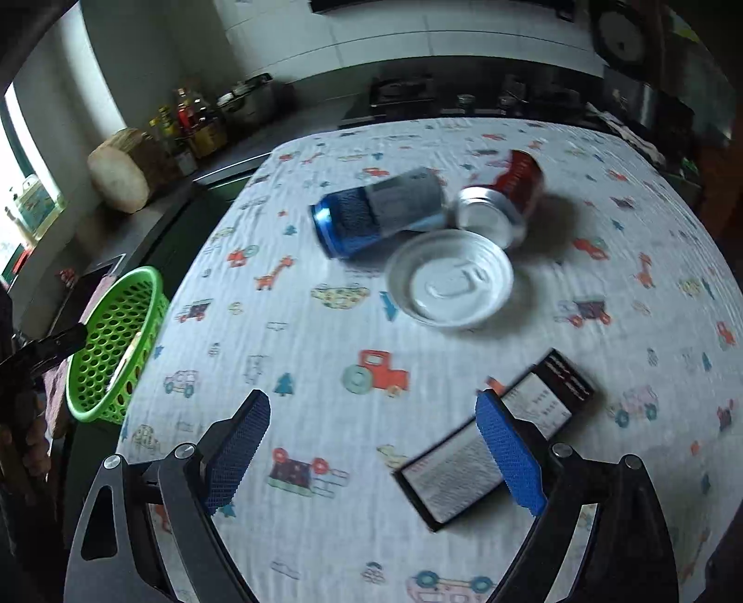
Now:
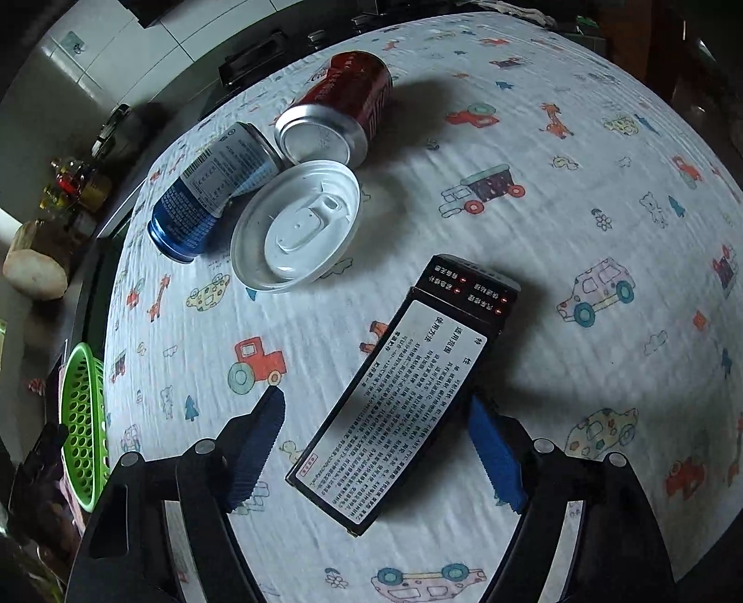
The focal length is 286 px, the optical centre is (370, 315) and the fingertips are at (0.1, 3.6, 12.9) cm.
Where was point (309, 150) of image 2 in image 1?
[477, 224]
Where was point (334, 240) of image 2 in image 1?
[476, 306]
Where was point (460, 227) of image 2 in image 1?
[564, 332]
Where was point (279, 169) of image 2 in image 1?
[446, 226]
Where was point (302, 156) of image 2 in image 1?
[469, 225]
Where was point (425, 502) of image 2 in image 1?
[484, 521]
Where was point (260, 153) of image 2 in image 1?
[438, 205]
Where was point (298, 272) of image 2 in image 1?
[441, 318]
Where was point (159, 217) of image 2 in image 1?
[333, 211]
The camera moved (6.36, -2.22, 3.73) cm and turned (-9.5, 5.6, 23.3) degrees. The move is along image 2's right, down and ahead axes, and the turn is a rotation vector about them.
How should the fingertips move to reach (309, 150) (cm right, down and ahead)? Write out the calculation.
Same point in image 1: (477, 224)
Lens distortion: too large to triangulate
Depth by eye: about 16.1 cm
Right of the camera: about -3.9 cm
Down from the camera: about -10.7 cm
Offset = (right, down, depth) - fingertips = (-3.9, -10.7, 16.1) - (0.1, 3.6, 12.9) = (-4.0, -14.3, 3.2) cm
Would the fingertips close on that exact spot? no
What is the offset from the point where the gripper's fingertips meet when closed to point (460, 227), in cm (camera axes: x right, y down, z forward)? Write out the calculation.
Same point in image 1: (564, 332)
Lens distortion: too large to triangulate
Depth by eye: about 14.5 cm
Right of the camera: about 4.9 cm
Down from the camera: about -4.8 cm
Offset = (right, down, depth) - fingertips = (4.9, -4.8, 14.5) - (0.1, 3.6, 12.9) = (4.8, -8.4, 1.6) cm
Would the fingertips close on that exact spot? no
